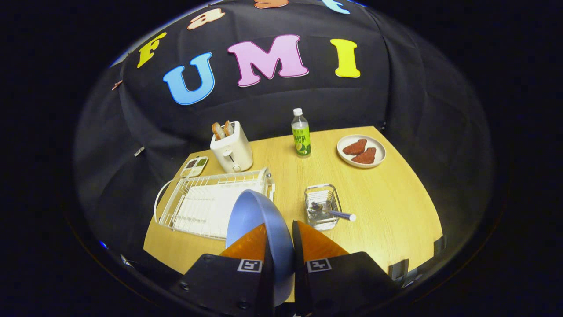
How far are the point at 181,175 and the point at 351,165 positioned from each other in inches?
30.45

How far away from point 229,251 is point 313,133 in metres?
0.681

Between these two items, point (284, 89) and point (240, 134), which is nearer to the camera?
point (240, 134)

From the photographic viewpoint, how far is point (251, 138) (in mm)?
764

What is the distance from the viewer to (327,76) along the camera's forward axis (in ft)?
1.826

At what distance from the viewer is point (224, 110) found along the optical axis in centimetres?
62.8

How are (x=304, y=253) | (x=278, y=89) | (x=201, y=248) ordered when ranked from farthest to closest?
(x=278, y=89), (x=201, y=248), (x=304, y=253)

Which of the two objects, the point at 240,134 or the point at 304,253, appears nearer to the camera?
the point at 304,253

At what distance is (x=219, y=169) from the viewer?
0.595m

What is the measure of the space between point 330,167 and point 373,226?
10.76 inches

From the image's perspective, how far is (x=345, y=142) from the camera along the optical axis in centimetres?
55.7

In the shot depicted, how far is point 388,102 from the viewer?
68.1cm

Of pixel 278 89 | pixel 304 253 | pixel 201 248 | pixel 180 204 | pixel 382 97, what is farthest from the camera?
pixel 382 97

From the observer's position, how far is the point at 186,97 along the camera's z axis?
0.526 m

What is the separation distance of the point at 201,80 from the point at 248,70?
235mm

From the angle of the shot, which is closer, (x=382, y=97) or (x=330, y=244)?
(x=330, y=244)

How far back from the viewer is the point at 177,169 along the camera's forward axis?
2.793ft

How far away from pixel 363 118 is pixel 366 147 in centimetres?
35.8

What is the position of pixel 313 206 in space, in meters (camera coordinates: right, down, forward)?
(0.075, 0.126, 0.360)

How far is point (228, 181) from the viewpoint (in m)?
0.513

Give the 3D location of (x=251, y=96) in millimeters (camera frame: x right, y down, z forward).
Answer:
(-157, -368, 595)

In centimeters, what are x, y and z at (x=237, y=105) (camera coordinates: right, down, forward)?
(-23.0, -32.6, 62.0)

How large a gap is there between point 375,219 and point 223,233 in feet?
1.412
